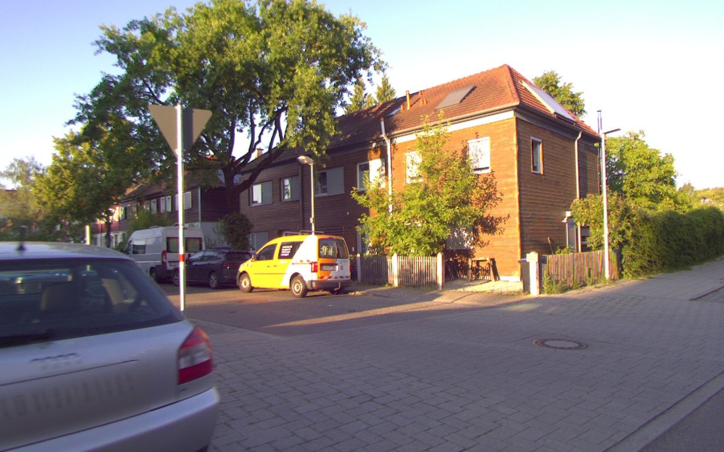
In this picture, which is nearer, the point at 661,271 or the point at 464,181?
the point at 464,181

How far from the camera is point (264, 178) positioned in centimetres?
2764

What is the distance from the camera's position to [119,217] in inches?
1773

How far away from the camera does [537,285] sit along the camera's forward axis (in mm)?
11996

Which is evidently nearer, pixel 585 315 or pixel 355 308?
pixel 585 315

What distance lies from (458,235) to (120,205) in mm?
37783

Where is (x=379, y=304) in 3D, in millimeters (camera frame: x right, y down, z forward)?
(421, 1803, 11104)

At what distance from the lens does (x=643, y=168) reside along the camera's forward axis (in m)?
30.6

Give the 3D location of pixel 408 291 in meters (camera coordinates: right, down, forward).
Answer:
(1.37, 1.85, 13.60)

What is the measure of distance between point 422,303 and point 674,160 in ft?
73.5

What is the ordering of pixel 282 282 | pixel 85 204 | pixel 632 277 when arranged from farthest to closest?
pixel 85 204 → pixel 632 277 → pixel 282 282

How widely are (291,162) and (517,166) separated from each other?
13318 millimetres

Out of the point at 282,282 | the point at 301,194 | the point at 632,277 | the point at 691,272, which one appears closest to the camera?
the point at 282,282

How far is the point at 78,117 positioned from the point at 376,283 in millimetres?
13144

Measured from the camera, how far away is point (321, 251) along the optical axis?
14.4m

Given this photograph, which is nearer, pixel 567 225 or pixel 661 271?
pixel 661 271

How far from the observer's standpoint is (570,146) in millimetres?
19948

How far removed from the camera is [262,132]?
22867 mm

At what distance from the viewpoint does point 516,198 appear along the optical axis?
1658 cm

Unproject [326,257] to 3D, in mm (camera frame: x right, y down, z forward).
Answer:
(-1021, 889, 13462)

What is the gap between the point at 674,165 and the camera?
85.5ft

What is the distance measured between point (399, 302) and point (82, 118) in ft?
49.1

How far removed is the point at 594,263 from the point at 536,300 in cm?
454
